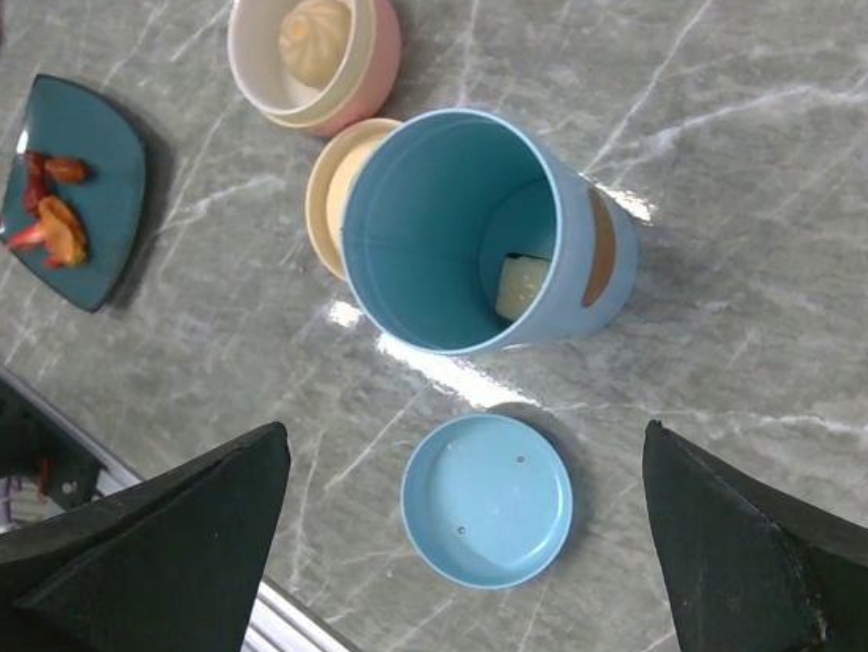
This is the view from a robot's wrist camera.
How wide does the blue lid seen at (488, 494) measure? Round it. 4 inches
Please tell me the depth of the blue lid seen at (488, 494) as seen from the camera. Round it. 17 inches
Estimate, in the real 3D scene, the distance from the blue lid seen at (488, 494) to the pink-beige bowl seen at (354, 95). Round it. 11 inches
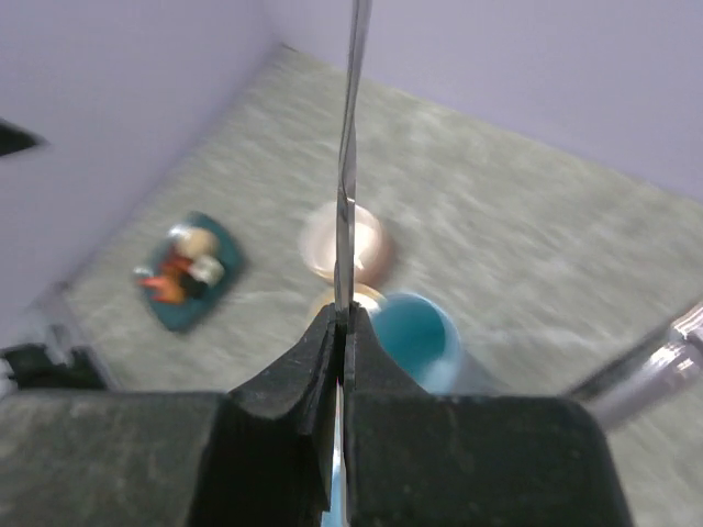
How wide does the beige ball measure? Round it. 3 inches
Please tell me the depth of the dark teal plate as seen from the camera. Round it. 28 inches
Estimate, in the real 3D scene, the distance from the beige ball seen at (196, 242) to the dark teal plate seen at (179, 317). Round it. 5 inches
